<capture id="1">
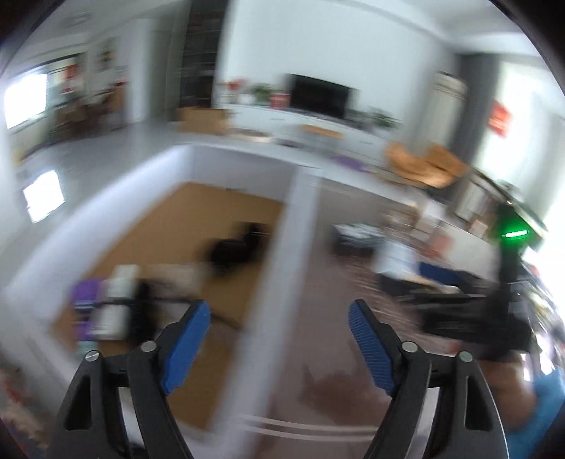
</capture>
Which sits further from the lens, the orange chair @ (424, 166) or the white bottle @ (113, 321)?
The orange chair
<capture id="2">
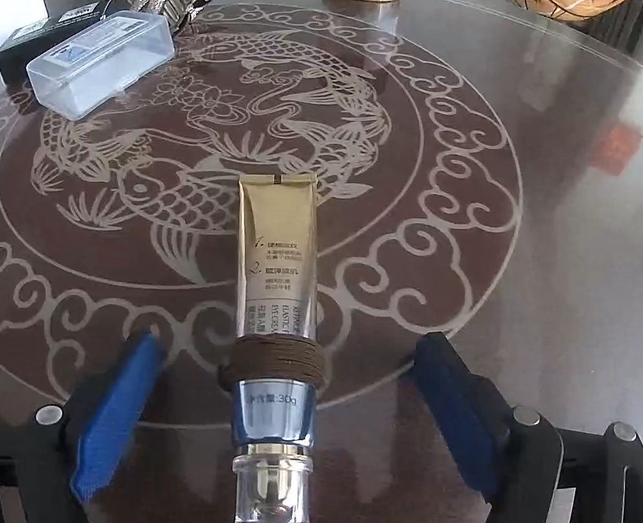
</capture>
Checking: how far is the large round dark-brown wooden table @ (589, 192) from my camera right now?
0.18 m
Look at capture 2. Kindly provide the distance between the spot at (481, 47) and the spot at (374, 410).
0.30 m
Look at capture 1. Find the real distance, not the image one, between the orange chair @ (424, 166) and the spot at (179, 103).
3.41 m
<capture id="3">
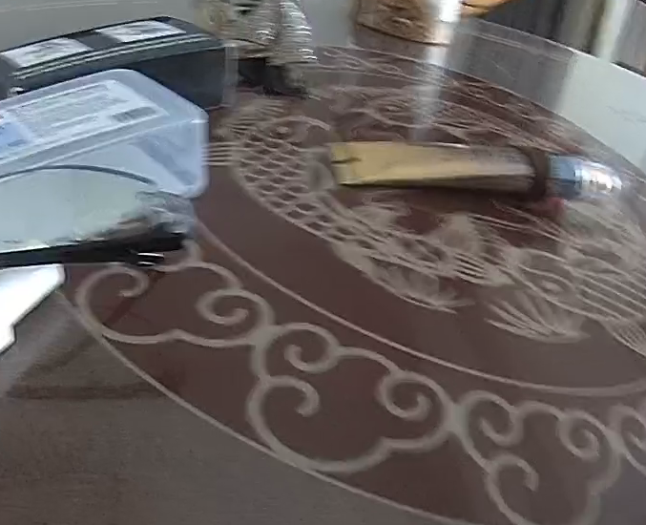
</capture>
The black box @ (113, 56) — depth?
0.22 m
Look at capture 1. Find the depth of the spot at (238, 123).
2.62 m
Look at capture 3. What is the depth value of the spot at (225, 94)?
0.27 m
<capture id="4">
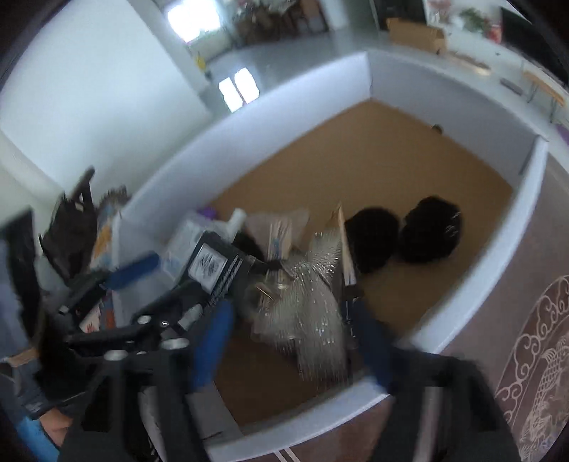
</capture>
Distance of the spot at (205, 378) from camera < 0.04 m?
No
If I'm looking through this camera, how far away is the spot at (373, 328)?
0.08 m
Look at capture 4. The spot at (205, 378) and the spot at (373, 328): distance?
0.07 m
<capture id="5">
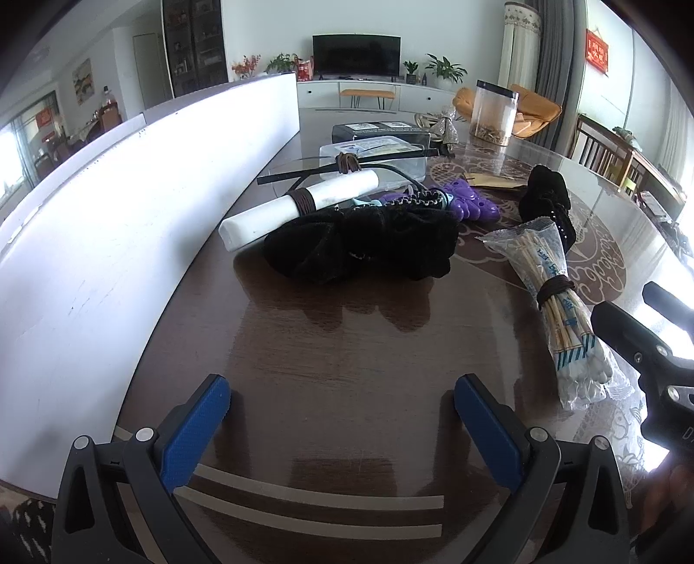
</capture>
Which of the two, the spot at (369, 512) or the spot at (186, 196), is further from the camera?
The spot at (186, 196)
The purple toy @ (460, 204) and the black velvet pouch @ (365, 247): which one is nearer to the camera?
The black velvet pouch
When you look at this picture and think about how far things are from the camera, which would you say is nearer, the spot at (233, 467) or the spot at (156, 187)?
The spot at (233, 467)
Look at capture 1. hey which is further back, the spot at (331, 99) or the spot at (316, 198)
The spot at (331, 99)
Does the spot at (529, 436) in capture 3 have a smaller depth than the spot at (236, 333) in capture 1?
Yes
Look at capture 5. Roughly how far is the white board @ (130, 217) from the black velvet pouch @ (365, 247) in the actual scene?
0.13 m
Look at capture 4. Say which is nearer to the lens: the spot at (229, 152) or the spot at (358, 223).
The spot at (358, 223)
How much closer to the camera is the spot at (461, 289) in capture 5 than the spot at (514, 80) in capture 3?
0.27 m
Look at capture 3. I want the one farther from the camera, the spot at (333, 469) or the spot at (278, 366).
The spot at (278, 366)
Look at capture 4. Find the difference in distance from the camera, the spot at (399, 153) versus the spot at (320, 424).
0.16 m
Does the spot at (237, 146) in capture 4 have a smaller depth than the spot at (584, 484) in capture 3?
No
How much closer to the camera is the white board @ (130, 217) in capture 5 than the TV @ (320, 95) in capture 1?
2.22 m
